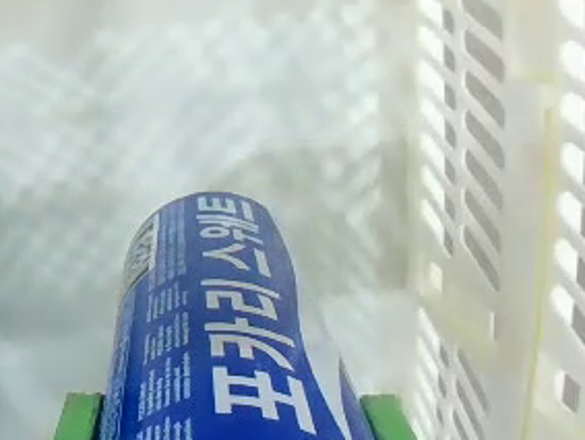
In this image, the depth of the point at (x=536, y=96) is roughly 17.1 cm.
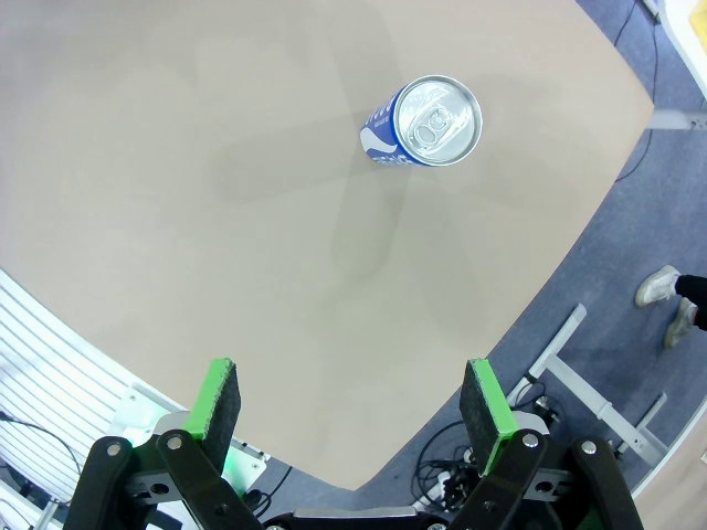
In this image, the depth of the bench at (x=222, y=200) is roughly 33.1 cm.
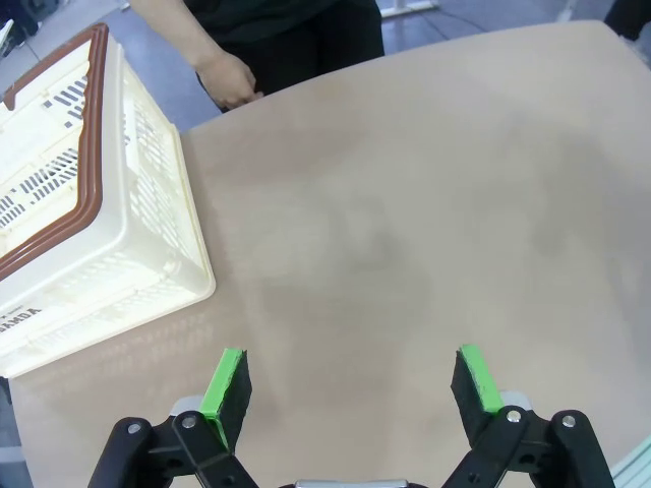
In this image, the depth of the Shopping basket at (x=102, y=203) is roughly 20.2 cm.
